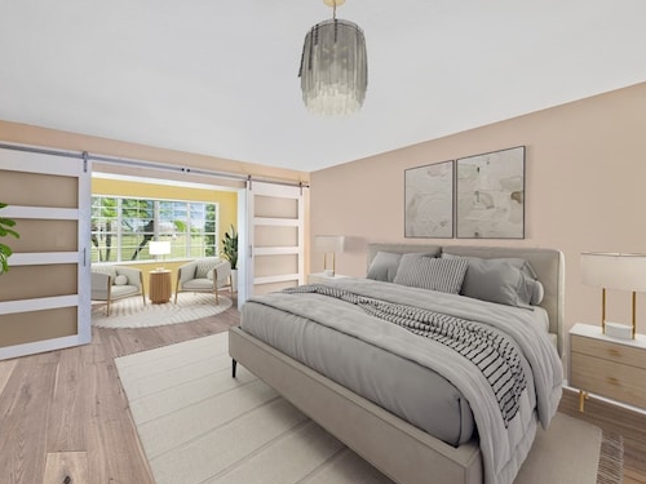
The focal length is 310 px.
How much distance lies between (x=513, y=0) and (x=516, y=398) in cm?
191

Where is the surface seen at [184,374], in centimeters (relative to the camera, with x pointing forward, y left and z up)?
(270, 123, -117)

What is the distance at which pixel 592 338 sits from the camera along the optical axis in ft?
7.34

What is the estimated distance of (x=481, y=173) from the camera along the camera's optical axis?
3193 mm

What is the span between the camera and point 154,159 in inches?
156

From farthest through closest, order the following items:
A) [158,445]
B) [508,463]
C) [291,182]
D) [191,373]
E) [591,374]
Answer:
[291,182] > [191,373] > [591,374] > [158,445] > [508,463]

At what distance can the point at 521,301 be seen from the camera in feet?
8.64

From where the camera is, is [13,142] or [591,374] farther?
[13,142]

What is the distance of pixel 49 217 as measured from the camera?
3.20 m

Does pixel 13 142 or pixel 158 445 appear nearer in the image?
pixel 158 445

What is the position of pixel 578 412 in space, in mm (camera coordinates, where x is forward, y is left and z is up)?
(2308, -1847, -1236)

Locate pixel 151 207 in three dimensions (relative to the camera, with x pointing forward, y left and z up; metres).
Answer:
(6.65, 3.78, 0.77)

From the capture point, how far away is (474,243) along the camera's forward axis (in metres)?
3.28

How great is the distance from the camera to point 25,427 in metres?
1.92

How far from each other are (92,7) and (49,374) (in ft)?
9.52

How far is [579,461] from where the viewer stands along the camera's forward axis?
1774 mm

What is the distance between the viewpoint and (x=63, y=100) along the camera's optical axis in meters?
2.60

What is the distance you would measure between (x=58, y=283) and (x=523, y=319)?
4416mm

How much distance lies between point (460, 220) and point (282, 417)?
2602 mm

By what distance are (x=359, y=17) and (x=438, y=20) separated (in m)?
0.42

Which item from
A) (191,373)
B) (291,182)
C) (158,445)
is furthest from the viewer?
(291,182)

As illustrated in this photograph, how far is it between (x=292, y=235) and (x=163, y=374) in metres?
3.34
